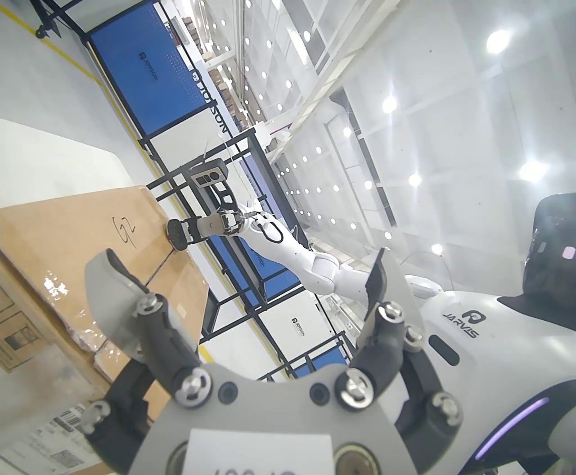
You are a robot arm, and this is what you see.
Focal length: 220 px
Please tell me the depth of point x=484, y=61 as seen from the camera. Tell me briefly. Somewhere near 3.09 m.
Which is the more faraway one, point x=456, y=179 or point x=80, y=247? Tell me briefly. Probably point x=456, y=179.
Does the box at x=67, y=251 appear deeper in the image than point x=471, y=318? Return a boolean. False
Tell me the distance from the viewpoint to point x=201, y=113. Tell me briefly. 2.84 m, roughly.
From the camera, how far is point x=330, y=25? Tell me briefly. Somewhere near 3.82 m.
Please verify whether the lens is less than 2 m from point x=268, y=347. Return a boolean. False
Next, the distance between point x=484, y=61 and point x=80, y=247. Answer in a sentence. It comes to 5.48 m.
